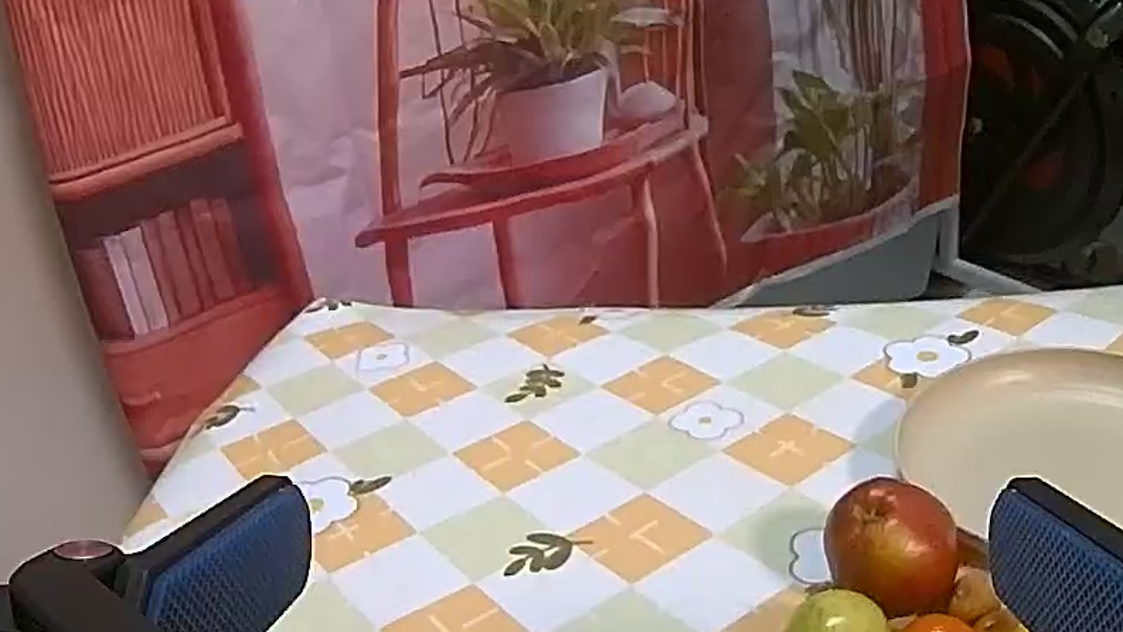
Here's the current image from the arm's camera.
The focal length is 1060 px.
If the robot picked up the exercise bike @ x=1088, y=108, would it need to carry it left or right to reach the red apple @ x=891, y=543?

Left.

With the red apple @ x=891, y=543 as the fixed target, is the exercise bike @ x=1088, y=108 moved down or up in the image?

Down.

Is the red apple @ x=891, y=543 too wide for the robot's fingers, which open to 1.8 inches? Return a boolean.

True

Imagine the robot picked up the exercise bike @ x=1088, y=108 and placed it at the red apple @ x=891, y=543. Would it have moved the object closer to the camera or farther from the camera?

Closer.

